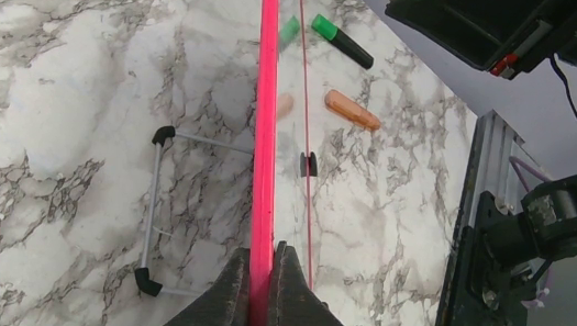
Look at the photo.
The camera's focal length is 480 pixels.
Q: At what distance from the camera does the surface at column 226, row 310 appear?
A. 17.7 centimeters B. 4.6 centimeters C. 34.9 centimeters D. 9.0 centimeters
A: D.
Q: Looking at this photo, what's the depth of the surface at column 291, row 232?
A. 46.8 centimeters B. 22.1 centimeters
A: A.
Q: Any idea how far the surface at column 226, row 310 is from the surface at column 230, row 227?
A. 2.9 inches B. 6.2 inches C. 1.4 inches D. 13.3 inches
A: D.
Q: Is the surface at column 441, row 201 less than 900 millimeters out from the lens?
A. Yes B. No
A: A.
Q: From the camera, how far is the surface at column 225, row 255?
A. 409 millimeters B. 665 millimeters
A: A.
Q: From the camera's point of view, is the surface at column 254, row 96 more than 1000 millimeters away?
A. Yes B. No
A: B.
